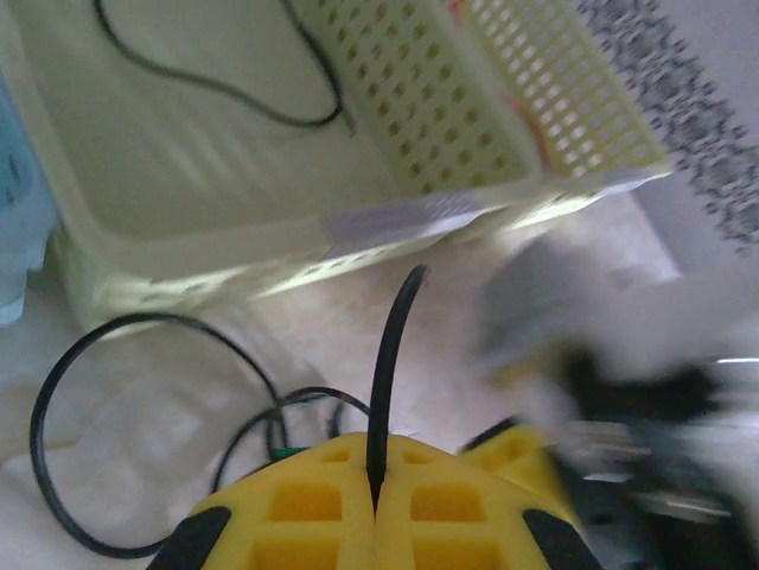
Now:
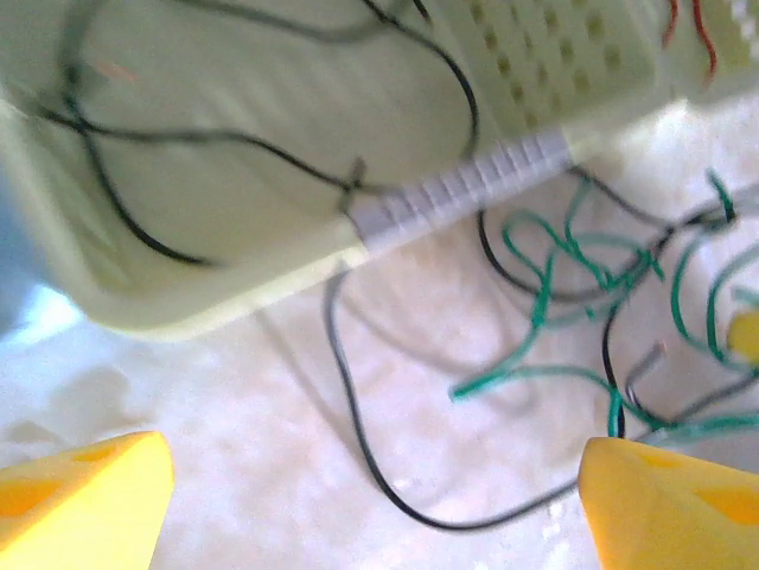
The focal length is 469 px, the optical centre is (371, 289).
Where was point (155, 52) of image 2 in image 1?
[118, 107]
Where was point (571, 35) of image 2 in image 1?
[469, 145]
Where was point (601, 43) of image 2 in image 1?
[493, 151]
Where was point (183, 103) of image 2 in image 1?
[138, 151]
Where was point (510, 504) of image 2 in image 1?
hidden
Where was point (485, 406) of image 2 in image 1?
hidden
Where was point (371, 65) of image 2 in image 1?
[308, 154]
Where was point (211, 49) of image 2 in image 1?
[170, 114]
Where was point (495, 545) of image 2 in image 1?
out of view
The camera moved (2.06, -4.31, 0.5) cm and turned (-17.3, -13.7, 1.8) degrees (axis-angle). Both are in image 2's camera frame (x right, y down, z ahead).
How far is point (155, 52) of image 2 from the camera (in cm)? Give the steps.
Same point in image 1: (118, 107)
Lens distortion: small
Without the rotation = (118, 107) rotated by (17.3, 13.7, -1.8) degrees = (211, -45)
Disparity in y = -45 - 52 = -97 px
Pixels from centre = -45 - 289 = -334 px
Depth = (focal length * move down - pixels from centre * move ahead) / disparity = (469 * (-4.31) - (-334) * 0.5) / (-97) = (-2021.39 - (-167)) / (-97) = -1854.39 / (-97) = 19.1 cm
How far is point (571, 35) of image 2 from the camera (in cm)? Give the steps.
Same point in image 1: (469, 145)
Lens distortion: small
Without the rotation = (469, 145) rotated by (17.3, 13.7, -1.8) degrees = (616, -62)
Disparity in y = -62 - 35 = -97 px
Pixels from centre = -62 - 289 = -351 px
Depth = (focal length * move down - pixels from centre * move ahead) / disparity = (469 * (-4.31) - (-351) * 0.5) / (-97) = (-2021.39 - (-175.5)) / (-97) = -1845.89 / (-97) = 19.0 cm
